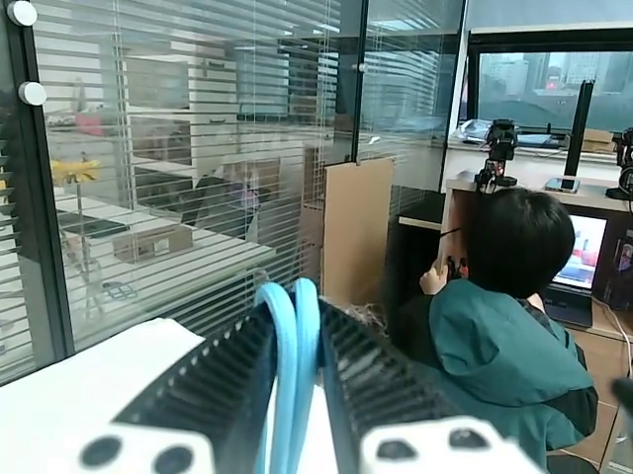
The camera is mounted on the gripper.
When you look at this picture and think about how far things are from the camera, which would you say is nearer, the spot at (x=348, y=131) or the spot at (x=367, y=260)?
The spot at (x=348, y=131).

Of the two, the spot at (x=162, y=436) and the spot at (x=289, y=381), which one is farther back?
The spot at (x=289, y=381).

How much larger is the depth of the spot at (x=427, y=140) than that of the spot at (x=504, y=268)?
Approx. 1.13m.

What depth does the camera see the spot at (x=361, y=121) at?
Approx. 1.50m.

